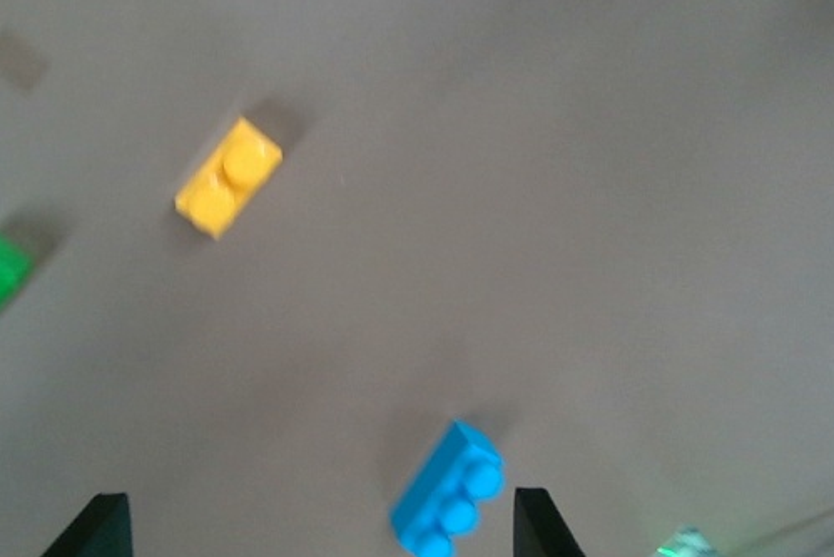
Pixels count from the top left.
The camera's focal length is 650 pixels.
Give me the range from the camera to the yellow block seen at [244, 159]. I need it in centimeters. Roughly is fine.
37 centimeters.
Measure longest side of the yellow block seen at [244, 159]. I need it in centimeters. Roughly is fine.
7 centimeters.
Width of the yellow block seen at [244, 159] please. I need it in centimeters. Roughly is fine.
3 centimeters.
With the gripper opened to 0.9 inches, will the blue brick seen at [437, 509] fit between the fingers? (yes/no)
No.
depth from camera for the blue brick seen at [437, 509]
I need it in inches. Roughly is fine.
19 inches.
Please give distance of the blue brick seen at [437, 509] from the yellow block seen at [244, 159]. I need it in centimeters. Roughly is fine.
29 centimeters.
